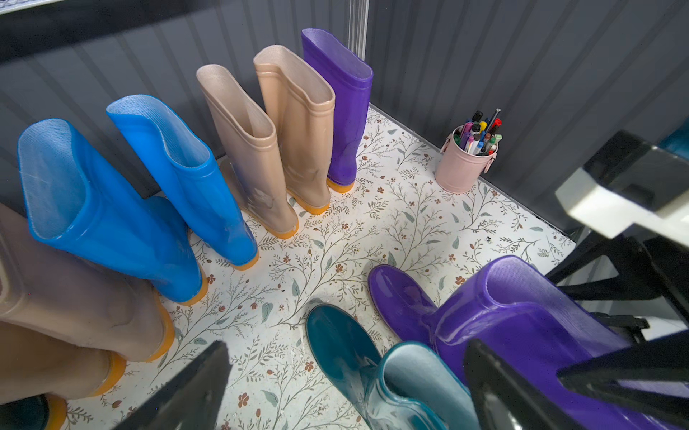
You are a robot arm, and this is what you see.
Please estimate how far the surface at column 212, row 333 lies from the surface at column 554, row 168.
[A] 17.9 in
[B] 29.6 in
B
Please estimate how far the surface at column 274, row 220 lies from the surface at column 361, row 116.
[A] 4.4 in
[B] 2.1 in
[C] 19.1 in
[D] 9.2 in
D
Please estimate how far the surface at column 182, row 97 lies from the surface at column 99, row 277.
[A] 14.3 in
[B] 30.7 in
A
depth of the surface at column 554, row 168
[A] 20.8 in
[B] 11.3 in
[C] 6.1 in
A
